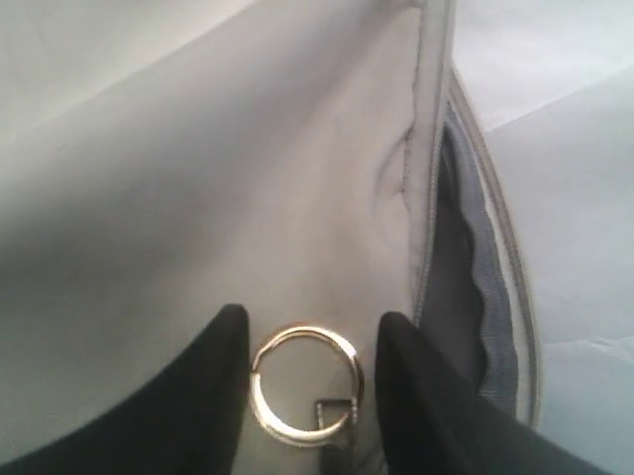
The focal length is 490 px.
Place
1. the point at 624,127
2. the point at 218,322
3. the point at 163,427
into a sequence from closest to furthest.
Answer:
the point at 163,427 → the point at 218,322 → the point at 624,127

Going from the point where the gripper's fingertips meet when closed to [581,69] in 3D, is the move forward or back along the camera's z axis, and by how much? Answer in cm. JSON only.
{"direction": "forward", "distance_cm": 31.8}

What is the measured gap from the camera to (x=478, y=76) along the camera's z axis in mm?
500

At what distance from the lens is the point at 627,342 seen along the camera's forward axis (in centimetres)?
46.3

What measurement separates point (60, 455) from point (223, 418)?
35 millimetres

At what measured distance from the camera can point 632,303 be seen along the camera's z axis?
453mm

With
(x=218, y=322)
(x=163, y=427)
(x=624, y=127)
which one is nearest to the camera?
(x=163, y=427)

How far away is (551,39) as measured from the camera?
1.473ft

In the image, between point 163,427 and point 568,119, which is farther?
point 568,119

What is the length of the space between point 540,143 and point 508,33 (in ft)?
0.364

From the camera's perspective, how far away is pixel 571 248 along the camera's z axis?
1.567 ft

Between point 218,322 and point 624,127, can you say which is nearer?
point 218,322

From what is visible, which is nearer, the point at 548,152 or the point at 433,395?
the point at 433,395

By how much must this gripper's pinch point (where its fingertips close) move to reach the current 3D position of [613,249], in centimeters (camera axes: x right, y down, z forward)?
(27.3, 0.0, 33.2)

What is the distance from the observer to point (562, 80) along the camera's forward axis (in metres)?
0.450

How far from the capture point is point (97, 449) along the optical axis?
0.202 ft

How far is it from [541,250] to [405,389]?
1.498 feet

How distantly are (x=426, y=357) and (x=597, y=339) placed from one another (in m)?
0.472

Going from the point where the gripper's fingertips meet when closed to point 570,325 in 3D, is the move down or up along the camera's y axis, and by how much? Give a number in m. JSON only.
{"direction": "down", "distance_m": 0.079}

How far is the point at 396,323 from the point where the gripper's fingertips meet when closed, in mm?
23

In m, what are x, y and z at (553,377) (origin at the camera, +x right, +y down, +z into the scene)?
(0.249, 0.171, 0.519)

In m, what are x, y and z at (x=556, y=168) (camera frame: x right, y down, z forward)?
(0.229, -0.045, 0.470)

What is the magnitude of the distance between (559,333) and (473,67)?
0.286 m

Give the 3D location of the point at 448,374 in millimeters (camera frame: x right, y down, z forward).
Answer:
(24, 29, 88)

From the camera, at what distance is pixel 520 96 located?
1.565ft

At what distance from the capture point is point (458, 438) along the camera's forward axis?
0.226 feet

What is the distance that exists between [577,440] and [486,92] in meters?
0.376
